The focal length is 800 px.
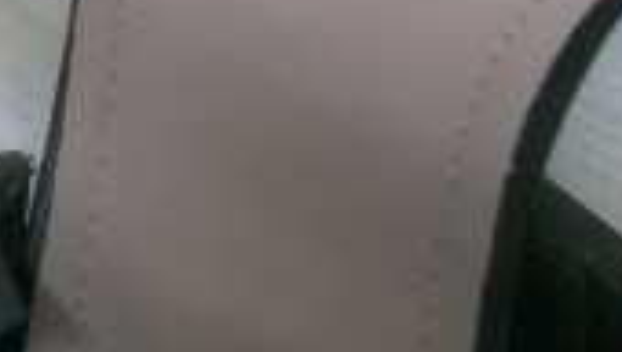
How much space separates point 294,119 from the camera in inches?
3.17

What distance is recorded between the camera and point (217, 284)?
7.9cm

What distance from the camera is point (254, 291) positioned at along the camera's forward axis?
79mm

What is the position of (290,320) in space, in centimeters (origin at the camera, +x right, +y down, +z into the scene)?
(-0.2, 1.4, 8.0)

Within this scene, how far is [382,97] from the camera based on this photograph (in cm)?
8.1

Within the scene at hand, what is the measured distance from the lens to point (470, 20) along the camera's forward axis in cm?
8.1

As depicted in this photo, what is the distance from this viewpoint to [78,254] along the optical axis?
0.257ft

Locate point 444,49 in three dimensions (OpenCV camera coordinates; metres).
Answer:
(0.013, -0.012, 0.081)

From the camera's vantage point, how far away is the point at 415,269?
0.268ft

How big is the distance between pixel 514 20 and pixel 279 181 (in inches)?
1.08

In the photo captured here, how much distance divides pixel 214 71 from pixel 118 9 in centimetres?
1.9

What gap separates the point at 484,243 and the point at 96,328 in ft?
0.128

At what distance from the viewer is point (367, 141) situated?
0.081 m

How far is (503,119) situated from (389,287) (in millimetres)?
20

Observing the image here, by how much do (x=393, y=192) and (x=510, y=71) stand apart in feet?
0.053

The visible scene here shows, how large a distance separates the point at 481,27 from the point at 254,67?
0.073ft

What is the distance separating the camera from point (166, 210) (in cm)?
7.9

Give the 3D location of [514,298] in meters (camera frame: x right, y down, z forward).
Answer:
(0.019, 0.012, 0.084)
